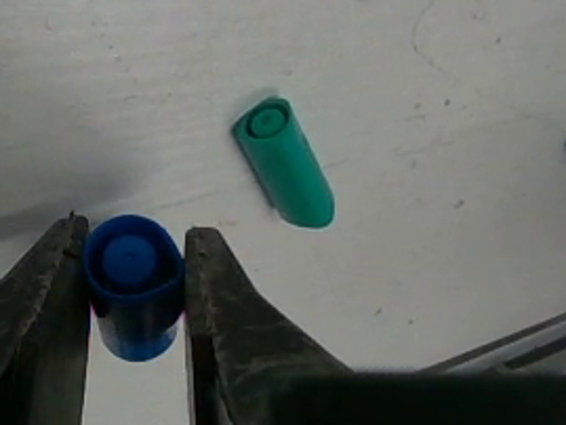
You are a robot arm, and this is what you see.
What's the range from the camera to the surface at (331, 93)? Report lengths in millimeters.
176mm
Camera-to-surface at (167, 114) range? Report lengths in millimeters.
155mm
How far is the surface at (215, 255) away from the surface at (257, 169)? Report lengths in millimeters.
48mm
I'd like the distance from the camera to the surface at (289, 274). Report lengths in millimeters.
207mm
